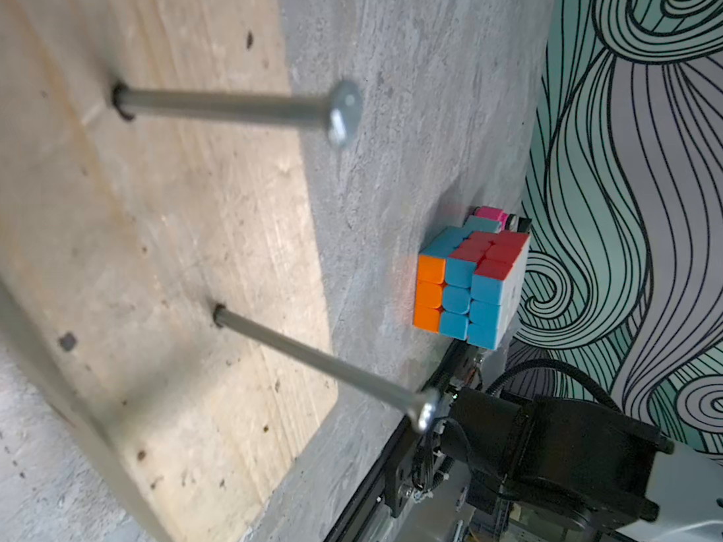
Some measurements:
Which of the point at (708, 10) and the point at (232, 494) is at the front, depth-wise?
The point at (232, 494) is in front.
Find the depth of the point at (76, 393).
Looks like 2.7 in.
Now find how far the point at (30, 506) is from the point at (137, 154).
3.9 in or so.
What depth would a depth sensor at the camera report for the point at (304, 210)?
Around 4.7 in.
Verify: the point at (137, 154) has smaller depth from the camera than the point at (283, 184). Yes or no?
Yes.
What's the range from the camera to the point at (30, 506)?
The camera is 3.9 in from the point at (30, 506).
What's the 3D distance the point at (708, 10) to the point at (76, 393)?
I'd say 24.0 in.
